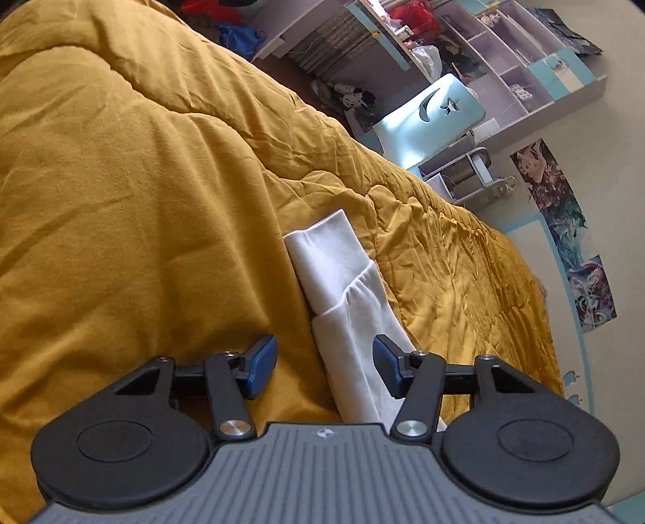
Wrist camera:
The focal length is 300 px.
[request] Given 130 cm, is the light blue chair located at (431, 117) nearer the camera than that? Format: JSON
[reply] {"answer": true}
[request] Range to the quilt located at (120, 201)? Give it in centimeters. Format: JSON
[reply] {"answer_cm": 8.8}
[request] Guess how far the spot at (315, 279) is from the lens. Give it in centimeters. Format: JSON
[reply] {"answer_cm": 16.4}
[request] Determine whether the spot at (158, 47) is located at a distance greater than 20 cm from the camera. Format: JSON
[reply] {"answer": false}
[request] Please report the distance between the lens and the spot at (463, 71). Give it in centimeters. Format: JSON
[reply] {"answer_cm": 166.6}
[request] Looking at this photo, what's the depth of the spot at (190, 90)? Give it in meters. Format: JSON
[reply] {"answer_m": 0.130}
